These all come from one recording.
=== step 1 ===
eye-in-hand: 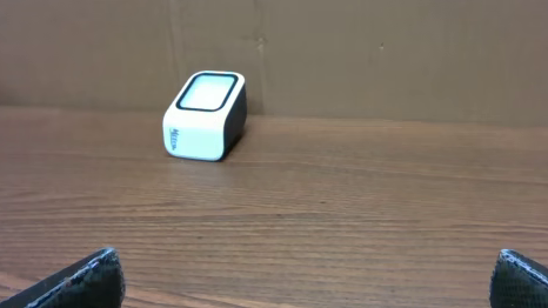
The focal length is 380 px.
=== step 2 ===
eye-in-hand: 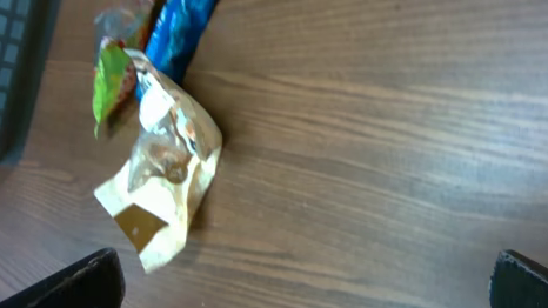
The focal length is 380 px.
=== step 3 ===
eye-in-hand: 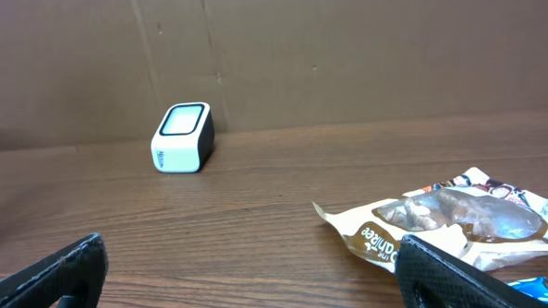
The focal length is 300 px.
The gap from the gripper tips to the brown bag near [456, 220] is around 28.1 centimetres.
